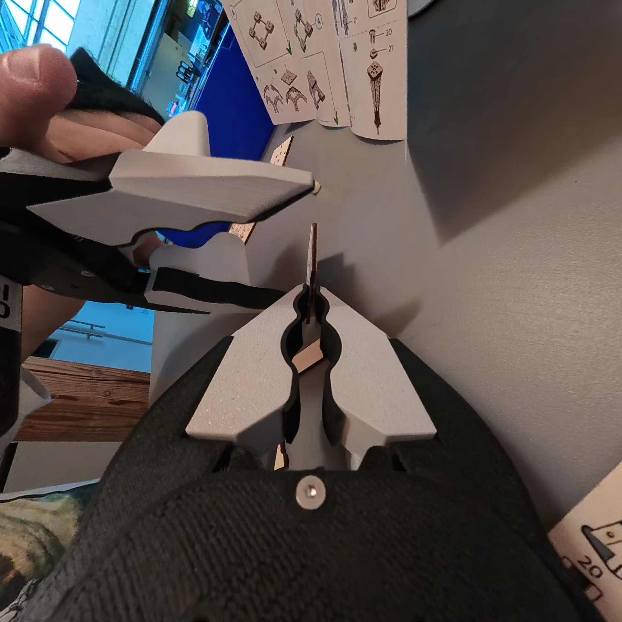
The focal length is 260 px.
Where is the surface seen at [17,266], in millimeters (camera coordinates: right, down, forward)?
(-141, -21, 125)

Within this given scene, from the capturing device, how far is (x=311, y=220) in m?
0.23

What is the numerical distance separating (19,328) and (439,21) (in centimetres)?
32.2

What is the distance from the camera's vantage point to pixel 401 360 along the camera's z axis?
0.279 ft

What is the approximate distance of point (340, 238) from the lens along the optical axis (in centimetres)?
19.0

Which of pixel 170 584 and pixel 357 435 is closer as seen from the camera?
pixel 170 584

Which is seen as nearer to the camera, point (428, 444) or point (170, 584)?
point (170, 584)

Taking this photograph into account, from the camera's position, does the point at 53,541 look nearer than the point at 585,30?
No

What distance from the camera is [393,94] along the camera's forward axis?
0.16 m

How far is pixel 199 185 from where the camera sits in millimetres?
86

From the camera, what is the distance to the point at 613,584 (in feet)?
0.20

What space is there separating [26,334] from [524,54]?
0.43m

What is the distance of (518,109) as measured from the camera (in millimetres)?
117

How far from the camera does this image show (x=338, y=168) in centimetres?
22.3

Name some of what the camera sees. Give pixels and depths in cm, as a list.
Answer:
- grey table (505, 303): 9.9 cm

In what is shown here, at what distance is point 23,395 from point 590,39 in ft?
1.08

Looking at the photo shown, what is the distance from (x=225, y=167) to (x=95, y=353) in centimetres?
463.7

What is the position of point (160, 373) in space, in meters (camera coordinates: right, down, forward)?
(-0.274, 0.114, 0.475)
